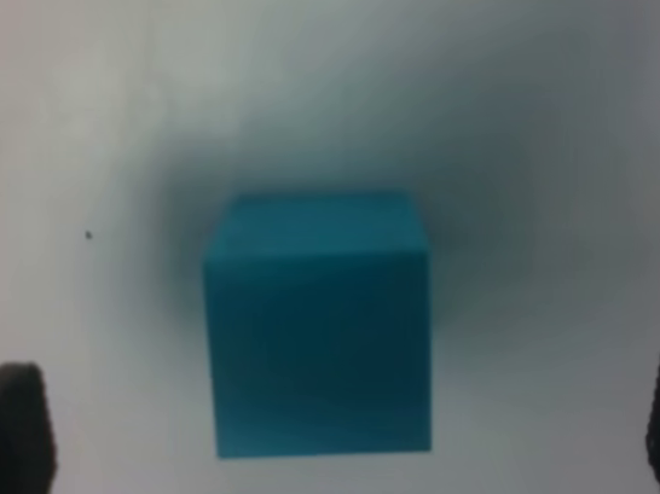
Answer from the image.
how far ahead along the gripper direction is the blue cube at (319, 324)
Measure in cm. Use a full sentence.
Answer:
Depth-wise, along the approach, the blue cube at (319, 324) lies in front of the fingers by 0.9 cm.
